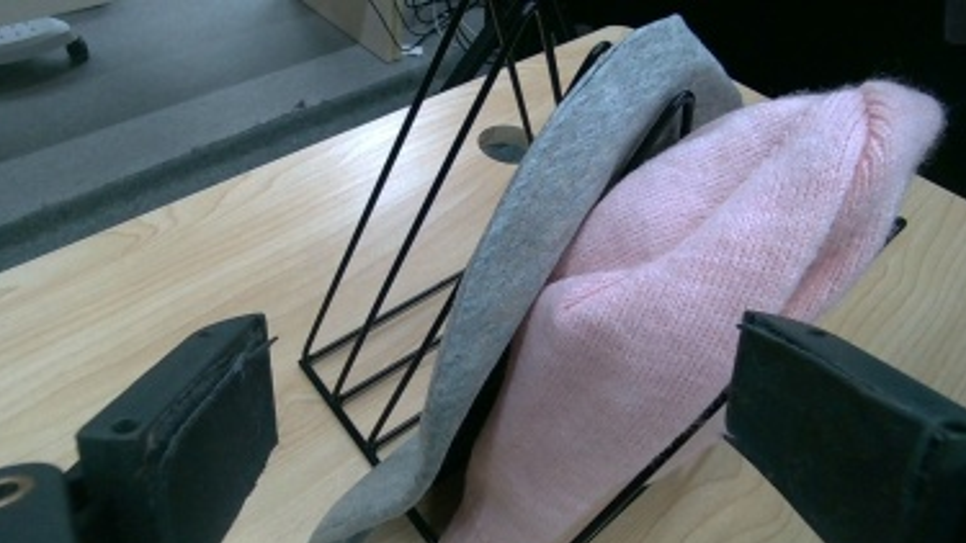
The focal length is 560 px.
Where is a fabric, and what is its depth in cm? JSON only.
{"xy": [743, 225], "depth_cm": 12.7}
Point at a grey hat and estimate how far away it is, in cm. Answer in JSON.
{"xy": [658, 65], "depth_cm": 15.4}
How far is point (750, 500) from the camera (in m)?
0.27
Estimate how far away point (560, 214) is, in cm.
14.6
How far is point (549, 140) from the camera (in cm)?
13.9
